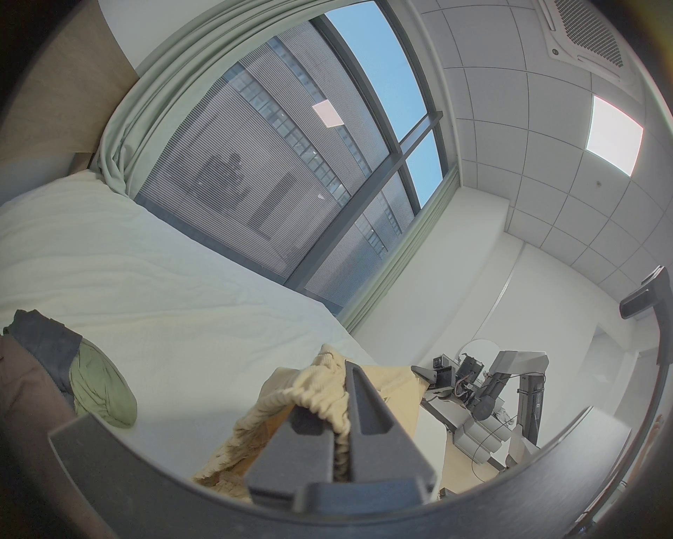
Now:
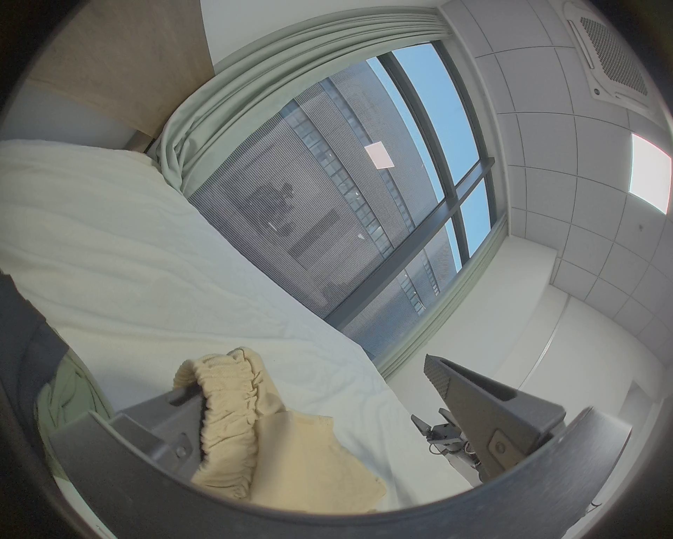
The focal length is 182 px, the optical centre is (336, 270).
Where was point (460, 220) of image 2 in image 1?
[406, 173]
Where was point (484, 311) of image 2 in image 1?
[439, 258]
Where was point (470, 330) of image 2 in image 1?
[426, 277]
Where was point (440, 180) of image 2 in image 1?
[384, 138]
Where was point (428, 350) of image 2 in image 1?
[388, 299]
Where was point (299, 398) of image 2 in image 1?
[247, 348]
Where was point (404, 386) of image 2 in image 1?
[371, 336]
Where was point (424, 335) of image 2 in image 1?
[382, 286]
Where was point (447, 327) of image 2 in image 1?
[404, 276]
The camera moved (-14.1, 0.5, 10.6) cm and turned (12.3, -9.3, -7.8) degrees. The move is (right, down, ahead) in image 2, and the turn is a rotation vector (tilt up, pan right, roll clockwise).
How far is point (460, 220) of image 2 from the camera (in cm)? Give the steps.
In image 1: (406, 173)
Lens distortion: too large to triangulate
Depth by eye ≈ 157.1 cm
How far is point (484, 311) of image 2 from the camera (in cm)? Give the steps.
In image 1: (439, 258)
Lens distortion: too large to triangulate
Depth by eye ≈ 176.5 cm
